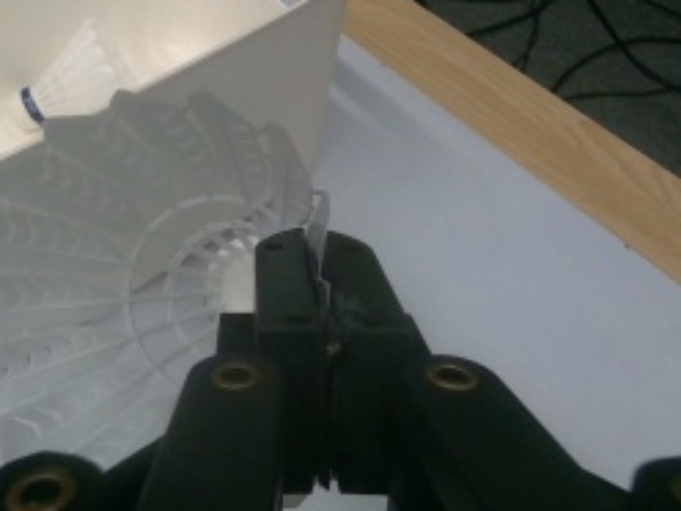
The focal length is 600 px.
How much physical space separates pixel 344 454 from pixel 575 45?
1601 millimetres

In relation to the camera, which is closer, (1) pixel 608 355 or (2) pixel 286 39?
(2) pixel 286 39

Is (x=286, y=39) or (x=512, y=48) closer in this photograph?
(x=286, y=39)

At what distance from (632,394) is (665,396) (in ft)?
0.06

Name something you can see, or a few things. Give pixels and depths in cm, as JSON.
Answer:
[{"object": "feathered skirt", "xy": [122, 303], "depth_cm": 15.5}]

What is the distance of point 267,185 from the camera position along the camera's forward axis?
0.16 m

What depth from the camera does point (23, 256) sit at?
147 mm

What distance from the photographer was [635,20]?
156.2cm

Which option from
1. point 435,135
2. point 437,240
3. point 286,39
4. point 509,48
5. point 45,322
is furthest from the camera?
point 509,48

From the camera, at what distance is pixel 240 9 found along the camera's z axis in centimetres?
35.3

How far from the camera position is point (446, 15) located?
150.1 cm

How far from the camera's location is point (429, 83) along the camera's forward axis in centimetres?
46.8

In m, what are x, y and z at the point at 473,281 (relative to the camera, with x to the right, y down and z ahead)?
(0.073, 0.015, 0.353)

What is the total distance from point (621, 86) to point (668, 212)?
3.728 feet

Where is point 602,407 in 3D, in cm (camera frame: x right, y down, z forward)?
(13.0, 7.7, 32.5)

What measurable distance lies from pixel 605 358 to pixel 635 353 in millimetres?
17

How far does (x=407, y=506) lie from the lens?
7.3 cm

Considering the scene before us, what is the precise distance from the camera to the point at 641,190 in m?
0.43
